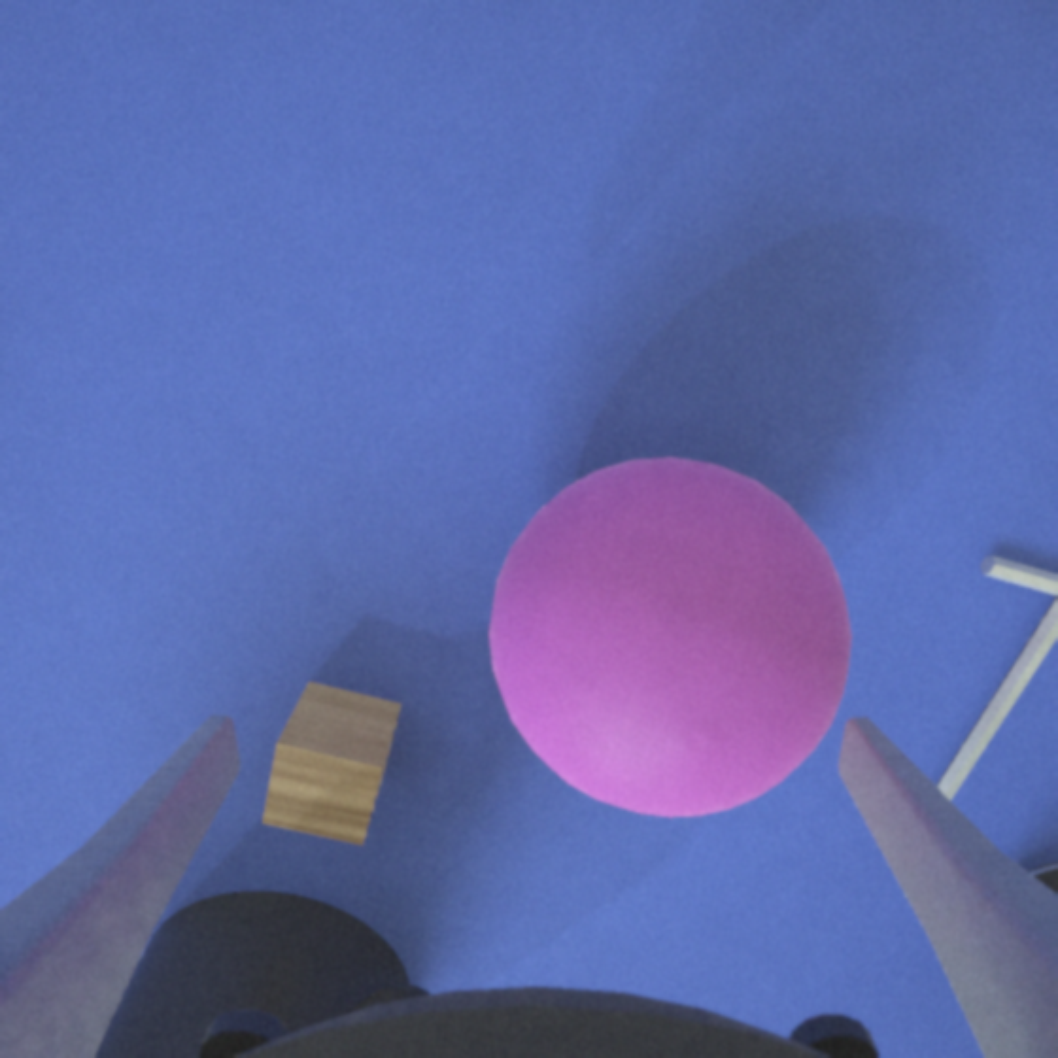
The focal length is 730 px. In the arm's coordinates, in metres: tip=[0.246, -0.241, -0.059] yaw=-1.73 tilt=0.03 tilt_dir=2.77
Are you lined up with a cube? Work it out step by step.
Cube: at (331, 764)
Going straight down, the gripper lands at: (538, 671)
Offset right in the picture ≈ -0.047 m
Offset up in the picture ≈ -0.046 m
Picture right, in the arm's axes = (cos(yaw), sin(yaw)) = (cos(-1.73), sin(-1.73)) = (-0.159, -0.987)
Picture up, in the arm's axes = (-sin(yaw), cos(yaw)) = (0.987, -0.159)
Move = offset right × picture right + offset up × picture up = -0.047 × (-0.159, -0.987) + (-0.046) × (0.987, -0.159) = (-0.038, 0.054) m
Target = tip + move = (0.246, -0.241) + (-0.038, 0.054) = (0.208, -0.187) m
Distance to move = √((-0.038)² + 0.054²) = 0.066 m
Lined up (within 0.02 m)? 0.066 ≥ 0.02, so no
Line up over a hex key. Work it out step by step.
Hex key: at (1015, 673)
Going straight down, the gripper lands at: (538, 671)
Offset right in the picture ≈ 0.116 m
Offset up in the picture ≈ -0.034 m
Picture right, in the arm's axes = (cos(yaw), sin(yaw)) = (cos(-1.73), sin(-1.73)) = (-0.159, -0.987)
Picture up, in the arm's axes = (-sin(yaw), cos(yaw)) = (0.987, -0.159)
Move = offset right × picture right + offset up × picture up = 0.116 × (-0.159, -0.987) + (-0.034) × (0.987, -0.159) = (-0.052, -0.109) m
Target = tip + move = (0.246, -0.241) + (-0.052, -0.109) = (0.194, -0.350) m
Distance to move = √((-0.052)² + (-0.109)²) = 0.121 m
Lined up to begin with (within 0.02 m)? 0.121 ≥ 0.02, so no
